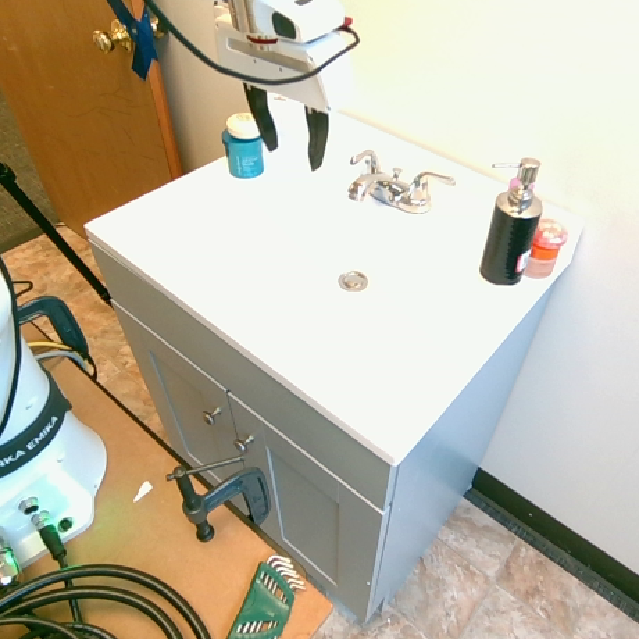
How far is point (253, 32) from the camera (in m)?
0.607
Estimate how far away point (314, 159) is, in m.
0.693
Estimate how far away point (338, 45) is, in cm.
58.7
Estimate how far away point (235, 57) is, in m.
0.677
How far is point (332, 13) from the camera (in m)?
0.572
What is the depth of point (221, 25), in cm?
66.0
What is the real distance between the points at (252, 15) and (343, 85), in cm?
11.8
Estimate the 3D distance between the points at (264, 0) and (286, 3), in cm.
2.3
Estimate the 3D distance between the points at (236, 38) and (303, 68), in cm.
11.7
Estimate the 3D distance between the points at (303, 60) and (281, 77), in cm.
4.7
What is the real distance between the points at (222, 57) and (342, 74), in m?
0.189
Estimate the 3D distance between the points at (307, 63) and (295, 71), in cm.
2.4
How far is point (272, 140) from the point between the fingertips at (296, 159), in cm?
4.3
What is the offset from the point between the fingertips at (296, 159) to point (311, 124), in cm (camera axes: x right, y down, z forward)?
2.8, -2.0, -7.9
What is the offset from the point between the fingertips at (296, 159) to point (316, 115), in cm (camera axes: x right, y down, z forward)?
3.3, -2.7, -8.8
